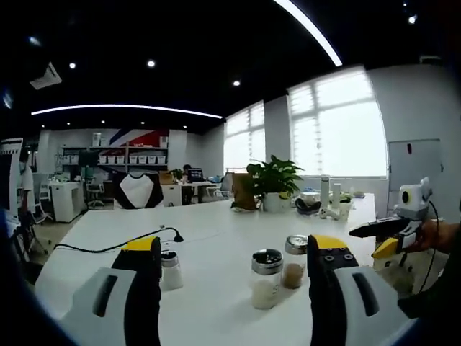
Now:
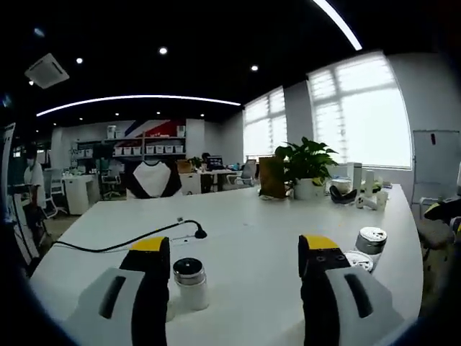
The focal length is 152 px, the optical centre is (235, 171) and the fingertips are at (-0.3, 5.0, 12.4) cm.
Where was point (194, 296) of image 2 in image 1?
[172, 278]
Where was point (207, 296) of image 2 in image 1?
[181, 279]
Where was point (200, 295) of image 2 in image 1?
[176, 278]
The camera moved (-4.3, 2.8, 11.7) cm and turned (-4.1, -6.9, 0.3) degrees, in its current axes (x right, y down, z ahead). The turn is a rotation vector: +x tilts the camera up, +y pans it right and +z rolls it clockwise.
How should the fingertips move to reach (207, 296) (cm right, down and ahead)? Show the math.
Match in image 1: (181, 279)
Lens distortion: noticeable, but triangulation still works here
Corrected for the turn = (181, 279) rotated by (4.1, 6.9, -0.3) degrees = (203, 260)
Shift in y = 260 - 296 = -36 px
Pixels from centre = 260 - 171 = 89 px
Depth = (focal length * move down - pixels from centre * move ahead) / shift = (152 * 2.8 - 89 * 11.7) / (-36) = (425.6 - 1041.3) / (-36) = -615.7 / (-36) = 17.1 cm
Right of the camera ≈ -4.4 cm
Down from the camera ≈ 19.4 cm
Offset = (right, down, depth) - fingertips = (-4.4, 19.4, 17.1) - (-0.3, 5.0, 12.4) = (-4.1, 14.4, 4.7) cm
Between the fingers? no
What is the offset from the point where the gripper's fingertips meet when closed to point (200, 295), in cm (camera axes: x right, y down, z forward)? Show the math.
Match in image 1: (176, 278)
Lens distortion: noticeable, but triangulation still works here
Corrected for the turn = (176, 278) rotated by (4.1, 6.9, -0.3) degrees = (199, 259)
Shift in y = 259 - 295 = -36 px
Pixels from centre = 259 - 171 = 88 px
Depth = (focal length * move down - pixels from centre * move ahead) / shift = (152 * 2.8 - 88 * 11.7) / (-36) = (425.6 - 1029.6) / (-36) = -604 / (-36) = 16.8 cm
Right of the camera ≈ -5.4 cm
Down from the camera ≈ 19.0 cm
Offset = (right, down, depth) - fingertips = (-5.4, 19.0, 16.8) - (-0.3, 5.0, 12.4) = (-5.1, 14.0, 4.4) cm
Between the fingers? no
